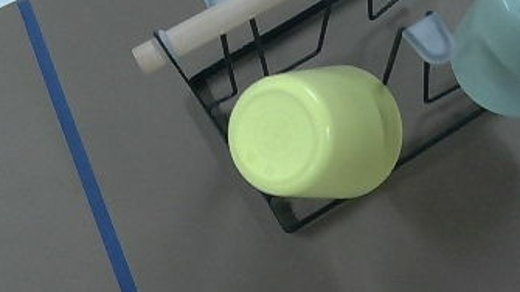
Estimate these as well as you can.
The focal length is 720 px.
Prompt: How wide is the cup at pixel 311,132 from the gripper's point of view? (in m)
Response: 0.063 metres

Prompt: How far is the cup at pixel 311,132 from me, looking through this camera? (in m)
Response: 0.342 metres

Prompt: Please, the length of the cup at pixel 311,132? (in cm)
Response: 9.0 centimetres

